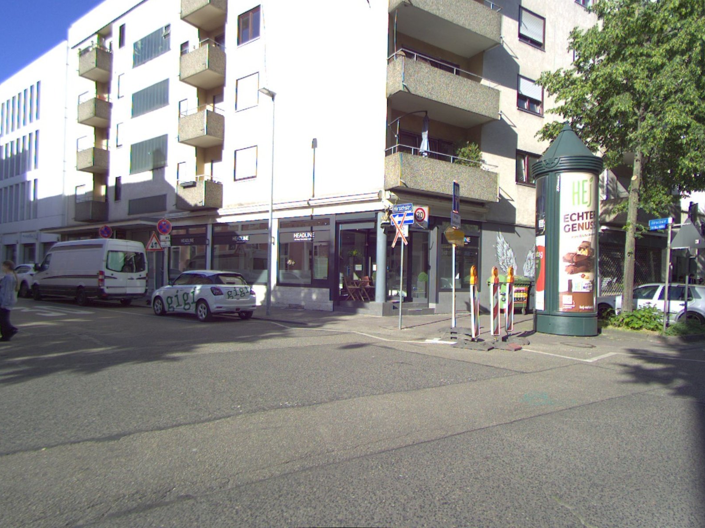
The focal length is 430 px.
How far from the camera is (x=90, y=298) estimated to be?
17.3 meters

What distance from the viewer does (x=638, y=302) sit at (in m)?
14.2

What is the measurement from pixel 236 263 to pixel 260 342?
13891 mm

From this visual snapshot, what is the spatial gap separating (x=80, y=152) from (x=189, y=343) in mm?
22475

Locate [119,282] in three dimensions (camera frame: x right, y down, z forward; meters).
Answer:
(-9.14, 0.70, 16.88)

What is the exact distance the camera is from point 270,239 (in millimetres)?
17259

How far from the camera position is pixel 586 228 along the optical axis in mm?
11161

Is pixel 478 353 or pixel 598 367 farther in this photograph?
pixel 478 353

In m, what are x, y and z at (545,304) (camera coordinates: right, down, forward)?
(4.97, 1.01, 11.23)

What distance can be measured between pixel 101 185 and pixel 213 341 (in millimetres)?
22753

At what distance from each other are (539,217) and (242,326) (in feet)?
27.3

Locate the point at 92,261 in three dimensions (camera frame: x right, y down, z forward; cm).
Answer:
(-1009, -10, 1666)

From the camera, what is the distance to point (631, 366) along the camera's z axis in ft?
24.1

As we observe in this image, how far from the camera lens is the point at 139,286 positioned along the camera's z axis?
1759 cm

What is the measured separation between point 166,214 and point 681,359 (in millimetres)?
20694

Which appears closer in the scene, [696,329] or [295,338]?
[295,338]

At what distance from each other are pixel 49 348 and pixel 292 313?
7.42 metres

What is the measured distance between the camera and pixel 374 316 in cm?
1405

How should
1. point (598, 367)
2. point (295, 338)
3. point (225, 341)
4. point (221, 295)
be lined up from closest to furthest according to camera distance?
point (598, 367)
point (225, 341)
point (295, 338)
point (221, 295)

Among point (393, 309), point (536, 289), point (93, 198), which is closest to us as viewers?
point (536, 289)

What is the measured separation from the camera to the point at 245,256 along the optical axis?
22.3m

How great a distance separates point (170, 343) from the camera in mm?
8723

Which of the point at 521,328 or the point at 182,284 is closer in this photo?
the point at 521,328
